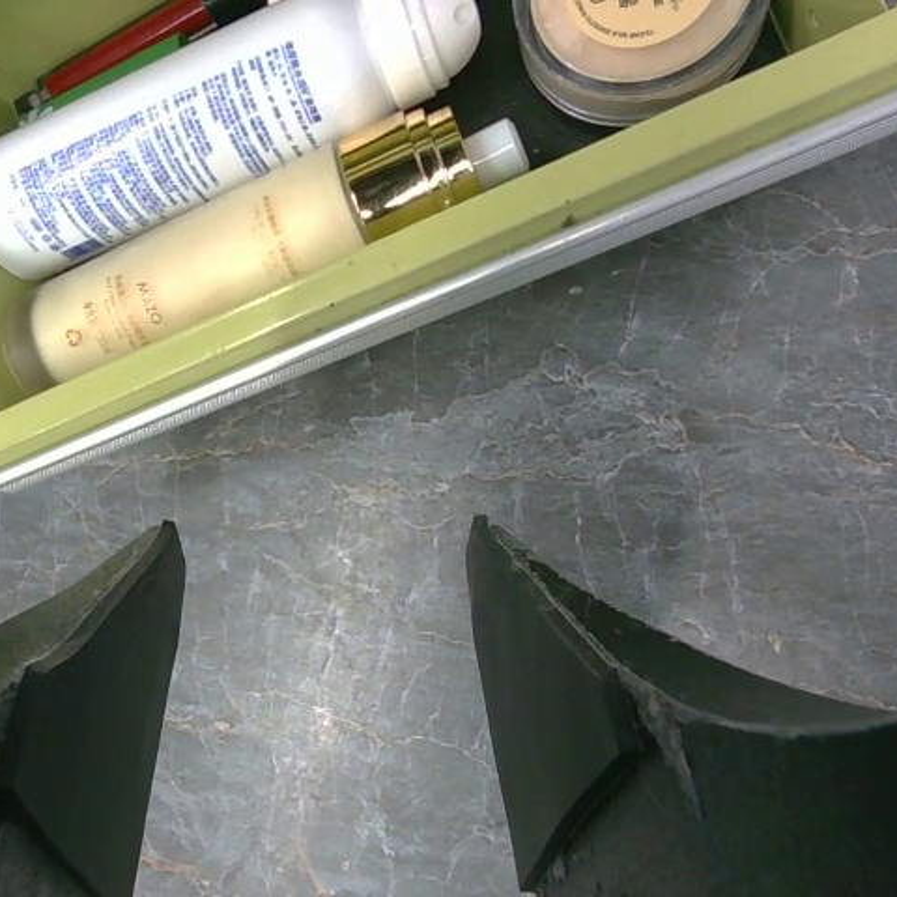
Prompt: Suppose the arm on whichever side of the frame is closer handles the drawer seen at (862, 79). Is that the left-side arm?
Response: No

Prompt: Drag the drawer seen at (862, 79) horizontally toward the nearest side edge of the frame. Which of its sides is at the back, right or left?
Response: Left

